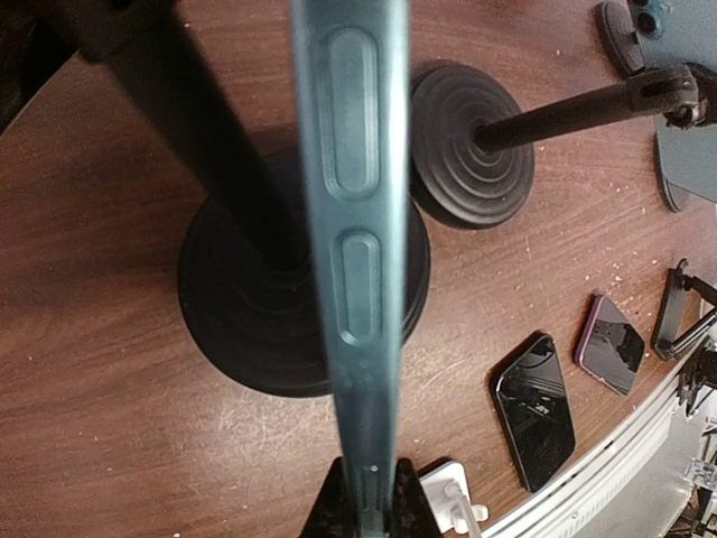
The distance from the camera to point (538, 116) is 17cm.
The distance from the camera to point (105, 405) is 16cm.
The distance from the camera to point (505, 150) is 23cm.
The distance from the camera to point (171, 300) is 17cm.
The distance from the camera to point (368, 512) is 7cm.
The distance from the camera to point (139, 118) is 16cm.
